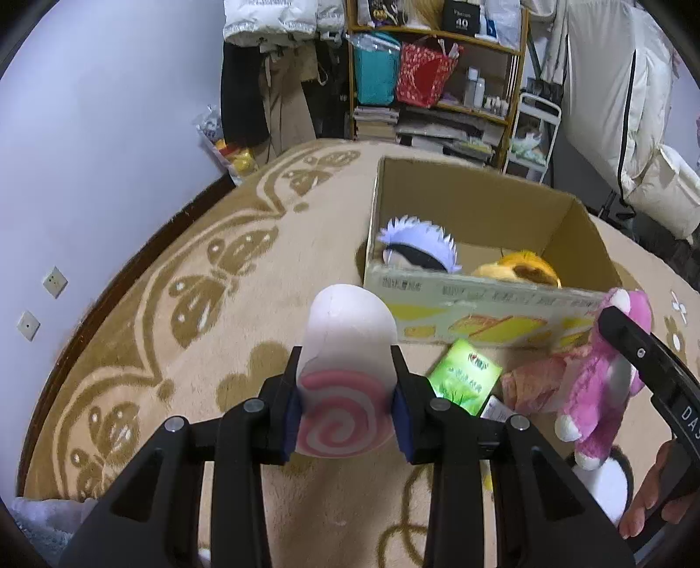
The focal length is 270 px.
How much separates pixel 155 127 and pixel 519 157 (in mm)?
1482

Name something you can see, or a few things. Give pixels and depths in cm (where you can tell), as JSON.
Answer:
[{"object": "swirl-roll plush", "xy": [345, 370], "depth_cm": 8.7}, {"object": "carpet", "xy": [245, 279], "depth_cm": 30.6}, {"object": "green tissue pack", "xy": [463, 377], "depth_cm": 19.8}, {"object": "yellow plush", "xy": [521, 268], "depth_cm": 20.9}, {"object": "white-haired doll", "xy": [417, 246], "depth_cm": 24.5}, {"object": "black-and-white plush", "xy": [605, 484]}]

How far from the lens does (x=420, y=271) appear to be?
0.532 ft

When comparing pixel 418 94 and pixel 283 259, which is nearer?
pixel 283 259

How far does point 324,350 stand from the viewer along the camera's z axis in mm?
90

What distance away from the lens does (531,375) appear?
19.5 centimetres

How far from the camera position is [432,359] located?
0.785ft

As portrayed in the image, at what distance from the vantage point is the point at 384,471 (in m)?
0.178

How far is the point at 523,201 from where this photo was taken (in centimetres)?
24.8

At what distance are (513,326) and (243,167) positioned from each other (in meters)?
1.198

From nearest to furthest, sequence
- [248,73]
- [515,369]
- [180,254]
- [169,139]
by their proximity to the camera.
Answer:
[515,369], [180,254], [248,73], [169,139]

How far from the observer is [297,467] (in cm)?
17.8

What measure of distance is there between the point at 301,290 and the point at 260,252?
90 mm

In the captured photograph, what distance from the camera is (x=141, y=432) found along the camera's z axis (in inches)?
7.13

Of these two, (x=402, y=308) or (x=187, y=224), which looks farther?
(x=187, y=224)

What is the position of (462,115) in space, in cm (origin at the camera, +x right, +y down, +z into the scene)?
(49.5, -72.5, 90.6)

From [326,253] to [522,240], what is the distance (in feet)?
0.840

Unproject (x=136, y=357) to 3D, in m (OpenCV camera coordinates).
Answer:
(-0.252, 0.087, 0.243)
